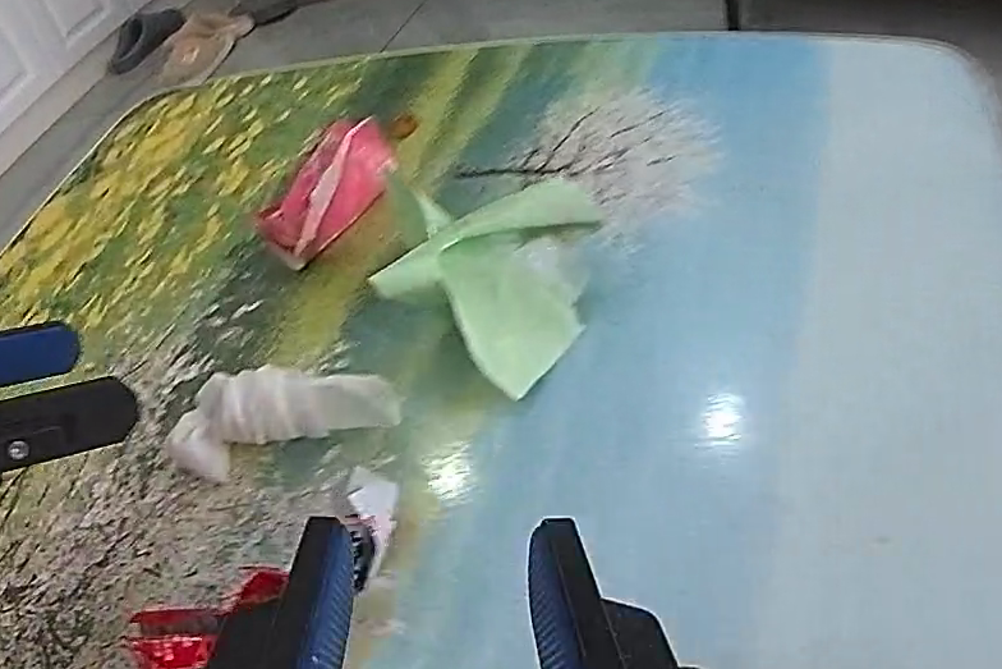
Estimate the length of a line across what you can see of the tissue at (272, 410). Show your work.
Real size ≈ 8.5 cm
Edges: (165, 445), (378, 376)
Size in the image = sqrt((378 - 165)^2 + (445 - 376)^2) = 224 px
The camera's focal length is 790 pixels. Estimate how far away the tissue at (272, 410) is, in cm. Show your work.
Depth = focal length * real size / size in the image = 790 * 8.5 / 224 = 30.0 cm
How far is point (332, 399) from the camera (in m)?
0.28
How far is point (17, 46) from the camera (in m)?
1.84
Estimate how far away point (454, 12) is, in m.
1.66
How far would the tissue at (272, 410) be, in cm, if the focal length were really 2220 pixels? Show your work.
Depth = focal length * real size / size in the image = 2220 * 8.5 / 224 = 84.2 cm
